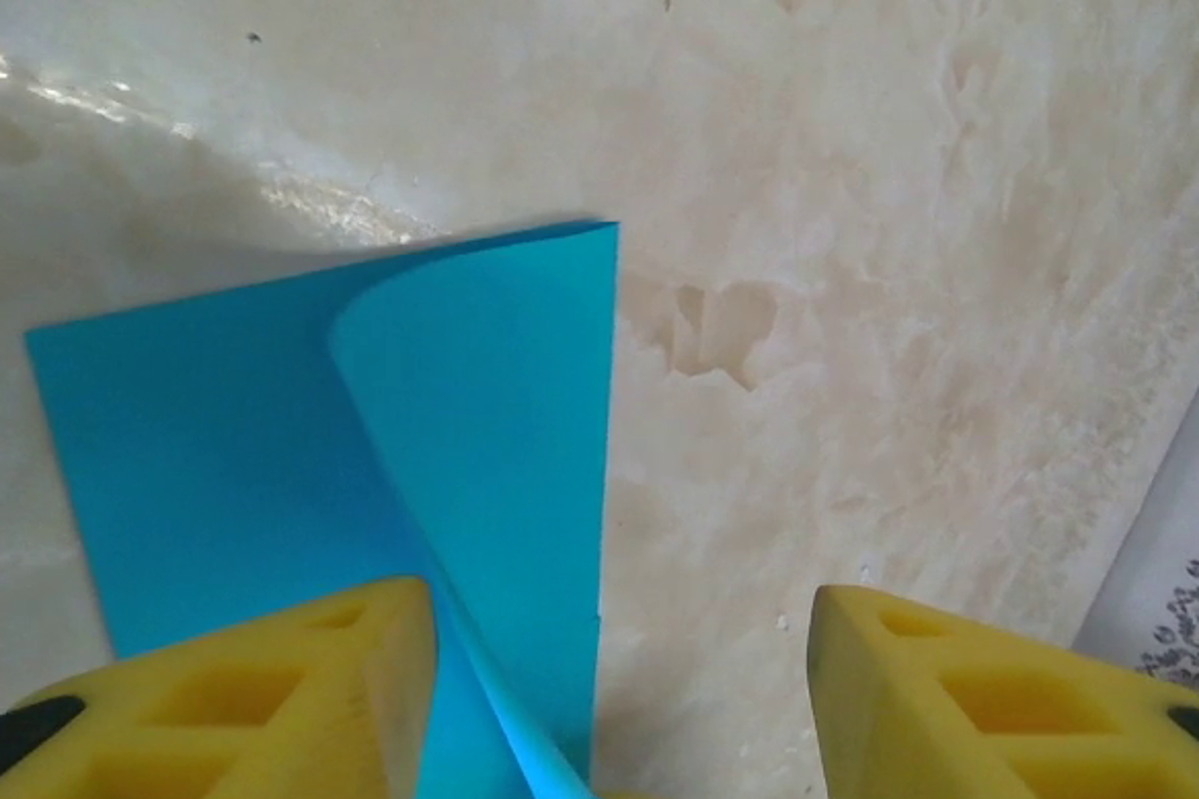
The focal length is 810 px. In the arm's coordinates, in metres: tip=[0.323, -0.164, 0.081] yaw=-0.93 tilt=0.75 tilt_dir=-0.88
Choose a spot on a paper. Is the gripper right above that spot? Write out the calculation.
Paper: pixel (487, 424)
Where the gripper would land: (363, 412)
Gap right in the image: about 0.024 m
Gap up in the image: about -0.012 m
Image right, in the arm's axes = (cos(yaw), sin(yaw)) = (cos(-0.93), sin(-0.93)) = (0.598, -0.802)
Image up, in the arm's axes = (-sin(yaw), cos(yaw)) = (0.802, 0.598)
Move = gap right * image right + gap up * image up = 0.024 * (0.598, -0.802) + (-0.012) * (0.802, 0.598) = (0.005, -0.026) m
New position = tip + move = (0.323, -0.164) + (0.005, -0.026) = (0.328, -0.190) m
Distance to move = sqrt(0.005^2 + (-0.026)^2) = 0.026 m
Lined up (within 0.02 m)? 0.026 >= 0.02, so no
